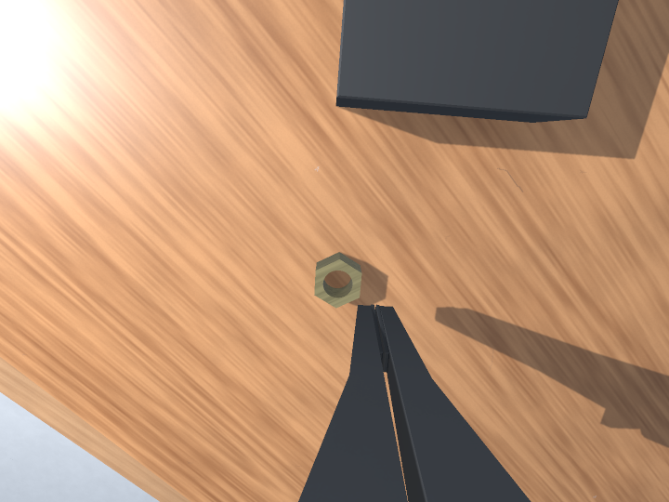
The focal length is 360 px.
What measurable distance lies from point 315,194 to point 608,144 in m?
0.16

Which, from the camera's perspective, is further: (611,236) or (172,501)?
(172,501)

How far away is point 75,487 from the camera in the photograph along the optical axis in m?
1.48

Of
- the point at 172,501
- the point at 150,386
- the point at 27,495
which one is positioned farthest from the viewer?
the point at 27,495

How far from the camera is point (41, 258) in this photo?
8.20 inches

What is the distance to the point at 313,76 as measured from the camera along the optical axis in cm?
18.0

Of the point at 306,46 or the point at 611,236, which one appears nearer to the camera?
the point at 306,46

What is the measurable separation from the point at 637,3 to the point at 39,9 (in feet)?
0.94

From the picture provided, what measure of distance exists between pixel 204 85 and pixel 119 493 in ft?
6.21

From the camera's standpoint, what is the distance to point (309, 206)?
0.20 meters

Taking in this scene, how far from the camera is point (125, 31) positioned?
173 millimetres

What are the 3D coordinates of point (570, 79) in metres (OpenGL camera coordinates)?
(0.093, 0.068, -0.141)

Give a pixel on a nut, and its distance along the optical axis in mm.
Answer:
(341, 293), 207 mm

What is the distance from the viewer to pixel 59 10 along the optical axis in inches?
6.72

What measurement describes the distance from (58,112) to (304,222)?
139 mm

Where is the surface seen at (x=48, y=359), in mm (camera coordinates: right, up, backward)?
(-183, -69, -229)

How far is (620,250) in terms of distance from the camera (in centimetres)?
20.8

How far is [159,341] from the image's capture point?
225 mm
